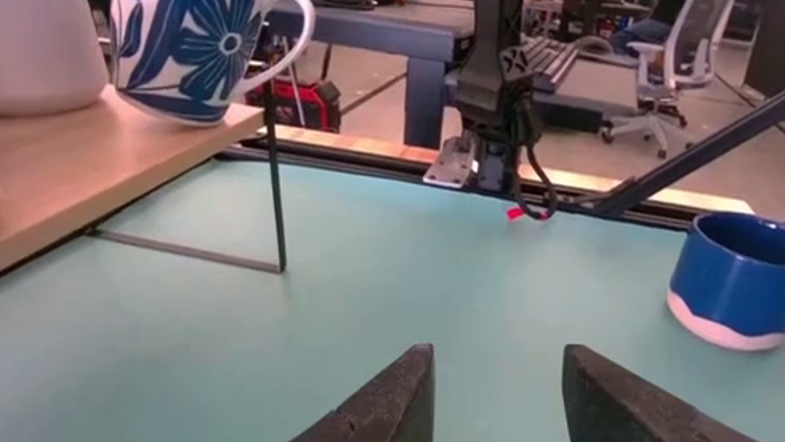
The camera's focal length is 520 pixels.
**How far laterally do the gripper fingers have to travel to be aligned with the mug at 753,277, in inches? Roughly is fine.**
9 right

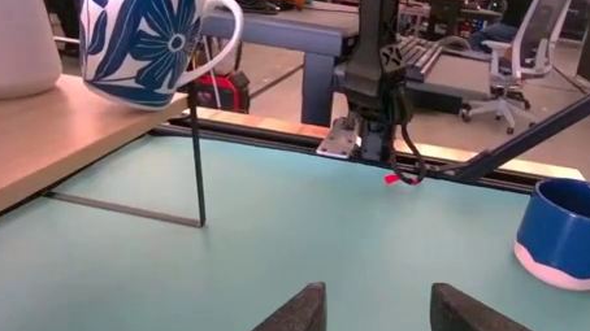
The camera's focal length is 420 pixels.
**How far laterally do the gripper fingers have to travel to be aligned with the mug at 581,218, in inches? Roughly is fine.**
9 right

